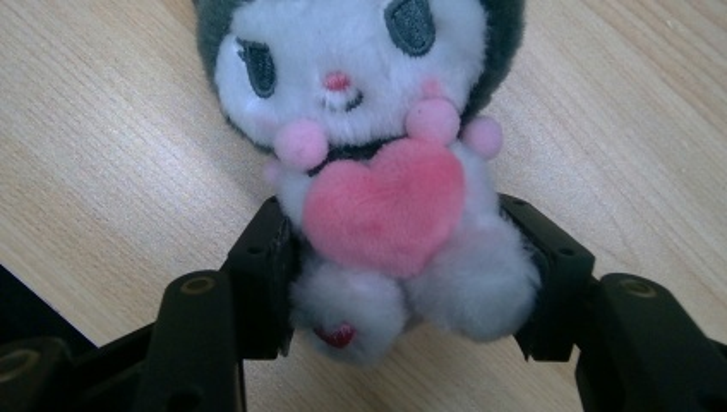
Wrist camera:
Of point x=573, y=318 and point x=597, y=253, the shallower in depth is point x=573, y=318.
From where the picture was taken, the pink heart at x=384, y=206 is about 6.0 centimeters away.
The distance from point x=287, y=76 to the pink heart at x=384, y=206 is 2.9 centimeters.
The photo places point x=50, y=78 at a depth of 11.2 centimeters.
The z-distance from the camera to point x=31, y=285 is 11.4 centimeters.
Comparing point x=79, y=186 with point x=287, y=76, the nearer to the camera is point x=287, y=76.
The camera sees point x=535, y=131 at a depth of 11.7 centimeters.
